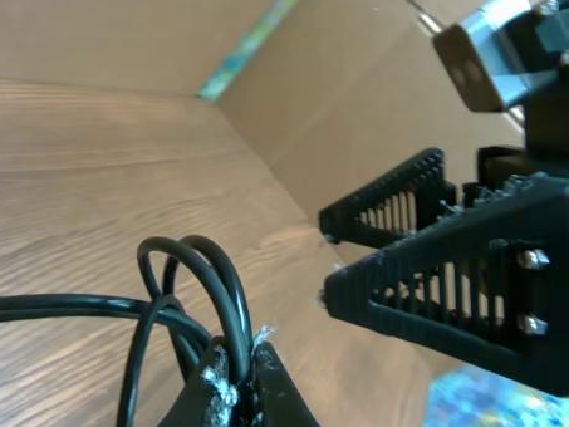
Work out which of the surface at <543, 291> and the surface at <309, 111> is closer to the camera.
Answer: the surface at <543, 291>
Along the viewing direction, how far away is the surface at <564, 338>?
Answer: Roughly 0.128 m.
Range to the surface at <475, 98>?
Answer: 0.188 m, roughly.
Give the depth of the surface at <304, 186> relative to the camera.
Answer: Close to 0.934 m.
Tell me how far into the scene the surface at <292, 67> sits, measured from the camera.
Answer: 0.899 m or so.
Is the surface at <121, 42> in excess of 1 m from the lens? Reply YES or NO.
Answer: NO
